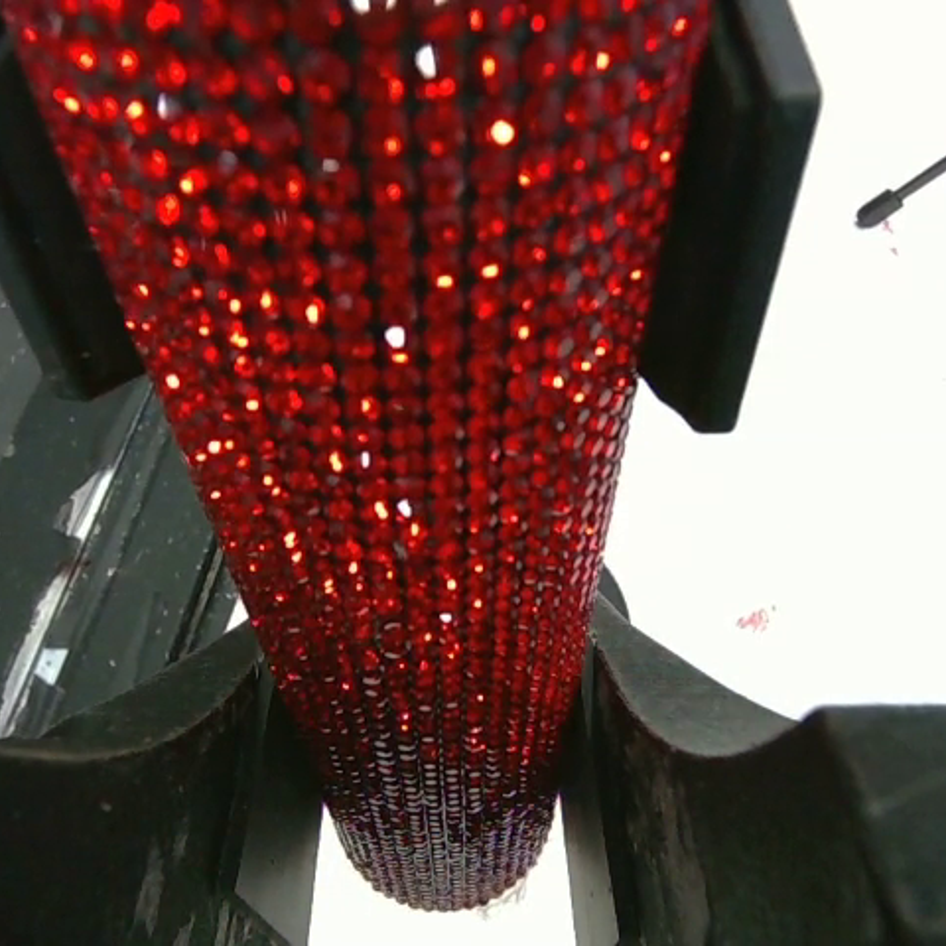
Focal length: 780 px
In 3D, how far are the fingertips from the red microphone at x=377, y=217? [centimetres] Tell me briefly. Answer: About 11 centimeters from the red microphone at x=377, y=217.
